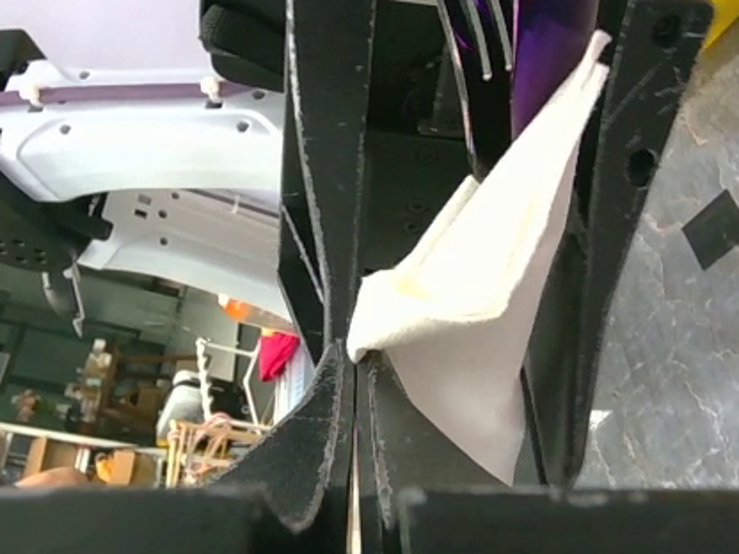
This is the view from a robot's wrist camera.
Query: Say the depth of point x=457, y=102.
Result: About 19.0 cm
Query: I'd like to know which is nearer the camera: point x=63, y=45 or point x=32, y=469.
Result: Point x=63, y=45
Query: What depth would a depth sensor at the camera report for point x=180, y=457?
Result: About 334.5 cm
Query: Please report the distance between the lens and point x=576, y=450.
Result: About 16.7 cm
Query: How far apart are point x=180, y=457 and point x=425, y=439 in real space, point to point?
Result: About 348.2 cm
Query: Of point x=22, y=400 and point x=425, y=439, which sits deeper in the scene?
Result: Point x=22, y=400
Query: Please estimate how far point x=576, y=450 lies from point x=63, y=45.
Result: About 73.7 cm
